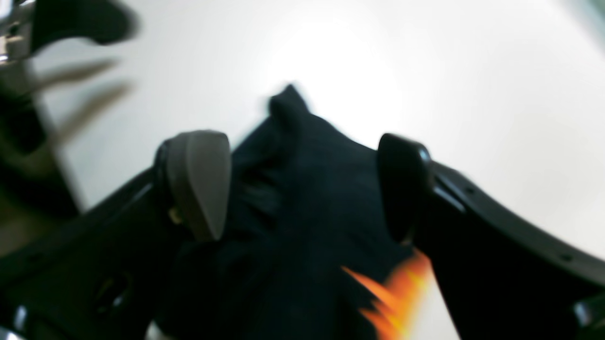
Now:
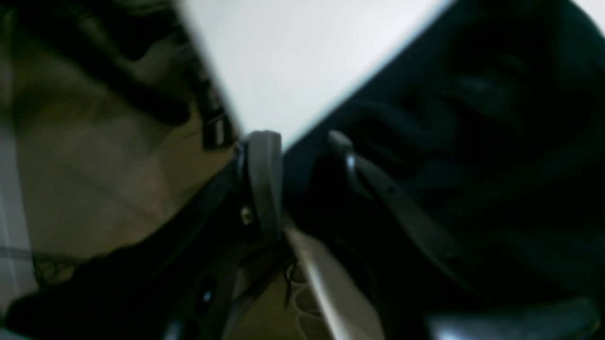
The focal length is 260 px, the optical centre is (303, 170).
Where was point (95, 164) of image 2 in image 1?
out of view
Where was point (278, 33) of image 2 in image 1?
[122, 154]
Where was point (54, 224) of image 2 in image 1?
out of view
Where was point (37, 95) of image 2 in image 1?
out of view
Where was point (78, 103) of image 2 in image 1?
out of view
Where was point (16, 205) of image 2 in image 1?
out of view
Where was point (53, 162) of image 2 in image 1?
out of view
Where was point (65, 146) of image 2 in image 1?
out of view
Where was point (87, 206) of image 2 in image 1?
out of view
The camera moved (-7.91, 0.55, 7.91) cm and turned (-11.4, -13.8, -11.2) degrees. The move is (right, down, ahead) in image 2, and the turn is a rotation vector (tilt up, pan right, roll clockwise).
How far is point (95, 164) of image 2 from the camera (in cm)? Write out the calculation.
In image 1: out of view, so can't triangulate
Depth by eye ≈ 104.2 cm
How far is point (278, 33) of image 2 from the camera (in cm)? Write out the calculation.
In image 1: (122, 154)
Lens distortion: small
With the camera's turn undone = (122, 154) rotated by (11.4, 13.8, 11.2) degrees = (208, 79)
Disparity in x = 208 - 278 = -70 px
Pixels from centre = 208 - 303 = -95 px
Depth = (focal length × move right - pixels from centre × move ahead) / disparity = (260 × (-7.91) - (-95) × 7.91) / (-70) = (-2056.6 - (-751.45)) / (-70) = -1305.15 / (-70) = 18.6 cm
